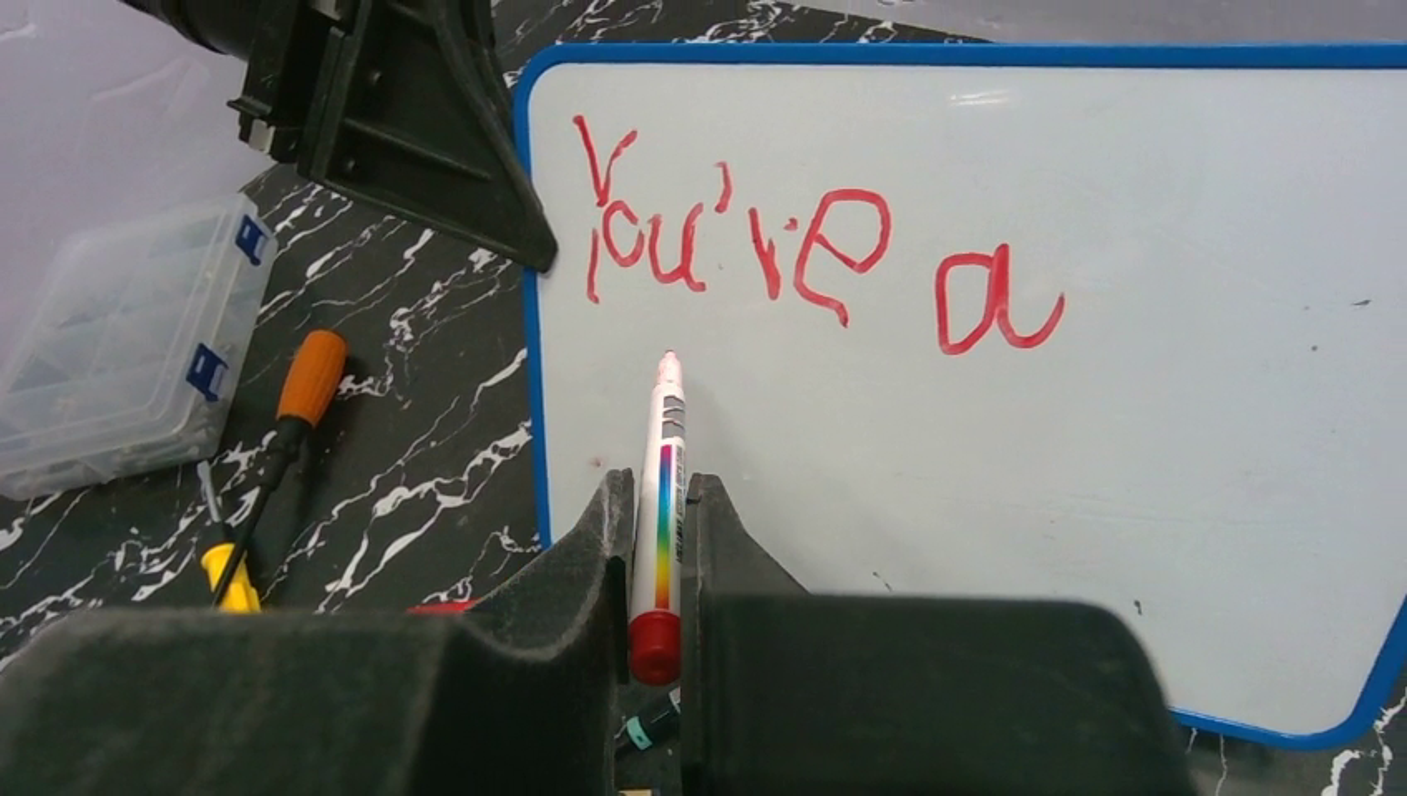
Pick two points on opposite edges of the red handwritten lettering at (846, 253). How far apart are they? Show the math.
True size ≈ 2.3 cm
Opposite edges: (807, 234), (873, 266)
Size in the image = √((873 - 807)² + (266 - 234)²) = 73 px
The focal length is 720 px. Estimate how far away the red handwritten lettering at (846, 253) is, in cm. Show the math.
Distance from the camera = focal length · true size / size in the image = 720 · 2.3 / 73 = 22.7 cm
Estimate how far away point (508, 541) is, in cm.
35.5
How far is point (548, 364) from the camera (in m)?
0.280
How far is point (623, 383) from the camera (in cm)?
27.3
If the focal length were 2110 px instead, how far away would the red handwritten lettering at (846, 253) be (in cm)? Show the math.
Distance from the camera = focal length · true size / size in the image = 2110 · 2.3 / 73 = 66.5 cm
